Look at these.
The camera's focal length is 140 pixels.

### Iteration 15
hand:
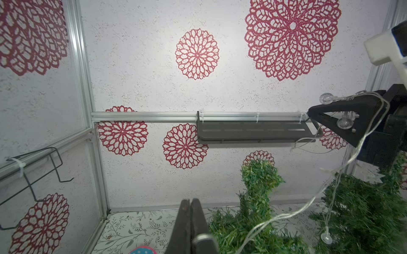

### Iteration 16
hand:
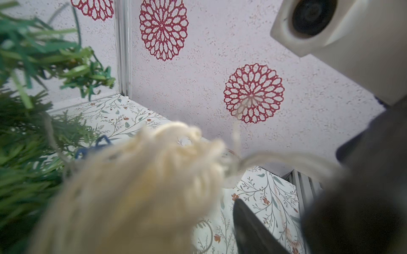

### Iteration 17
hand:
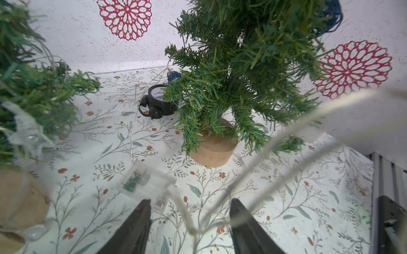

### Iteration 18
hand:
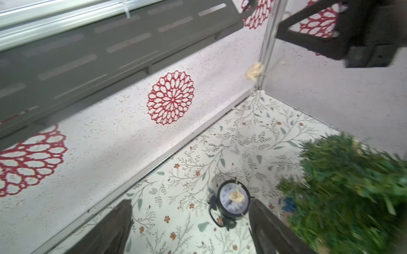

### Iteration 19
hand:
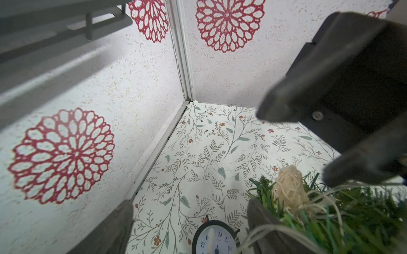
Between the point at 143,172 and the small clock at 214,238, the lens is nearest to the small clock at 214,238.
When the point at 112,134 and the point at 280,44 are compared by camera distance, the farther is the point at 280,44.
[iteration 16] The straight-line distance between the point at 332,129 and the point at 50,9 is 0.789 m.
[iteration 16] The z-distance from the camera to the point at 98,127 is 0.414 m.
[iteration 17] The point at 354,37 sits 0.436 m from the camera.
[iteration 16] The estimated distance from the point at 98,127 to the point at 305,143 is 0.600 m.
